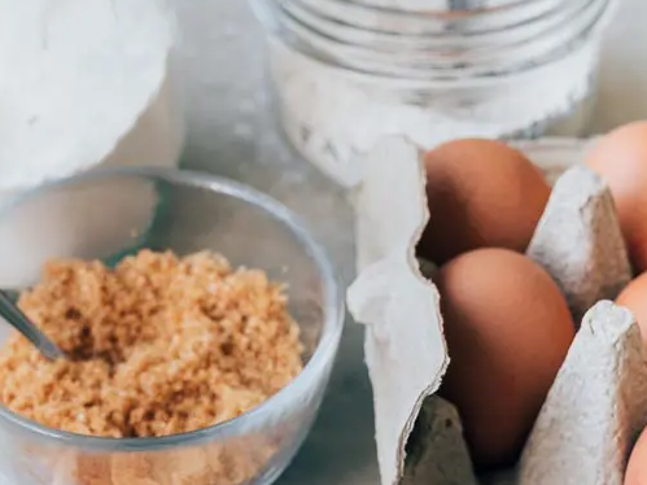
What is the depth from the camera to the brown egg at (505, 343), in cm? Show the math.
Edges: (497, 248), (504, 463)
True size across the line of sight ≈ 5.0 cm
Size in pixels = √((504 − 497)² + (463 − 248)²) = 215 px
Focal length ≈ 1960 px
Depth = focal length × true size / size in pixels = 1960 × 5.0 / 215 = 45.6 cm
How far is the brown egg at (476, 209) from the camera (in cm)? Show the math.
Edges: (426, 194), (550, 194)
True size across the line of sight ≈ 3.1 cm
Size in pixels = 550 − 426 = 124 px
Depth = focal length × true size / size in pixels = 1960 × 3.1 / 124 = 49.0 cm
